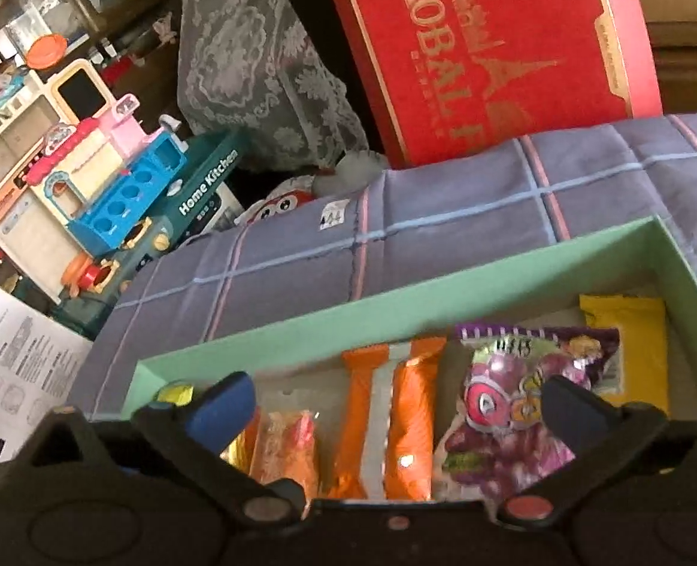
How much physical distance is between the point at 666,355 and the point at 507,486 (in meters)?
0.110

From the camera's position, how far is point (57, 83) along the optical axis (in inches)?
28.93

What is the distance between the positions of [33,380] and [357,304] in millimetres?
559

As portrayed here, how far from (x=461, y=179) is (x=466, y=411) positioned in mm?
232

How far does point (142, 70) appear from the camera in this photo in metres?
1.000

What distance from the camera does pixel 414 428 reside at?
8.92 inches

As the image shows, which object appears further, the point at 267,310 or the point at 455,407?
the point at 267,310

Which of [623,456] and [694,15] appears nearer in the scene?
[623,456]

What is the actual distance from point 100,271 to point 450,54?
70.9 centimetres

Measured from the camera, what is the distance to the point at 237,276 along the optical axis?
1.470ft

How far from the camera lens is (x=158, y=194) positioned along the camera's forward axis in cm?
88.1

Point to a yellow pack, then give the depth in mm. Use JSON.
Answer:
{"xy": [630, 349], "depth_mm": 201}

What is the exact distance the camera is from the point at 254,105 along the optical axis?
3.008 feet

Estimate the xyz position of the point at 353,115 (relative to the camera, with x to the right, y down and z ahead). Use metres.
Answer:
(0.005, -0.322, 0.819)

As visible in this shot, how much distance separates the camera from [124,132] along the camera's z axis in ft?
2.784

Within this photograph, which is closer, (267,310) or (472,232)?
(472,232)

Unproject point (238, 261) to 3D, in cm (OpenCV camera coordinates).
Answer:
(-11.7, -2.2, 46.2)

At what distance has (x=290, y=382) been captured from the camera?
311 mm
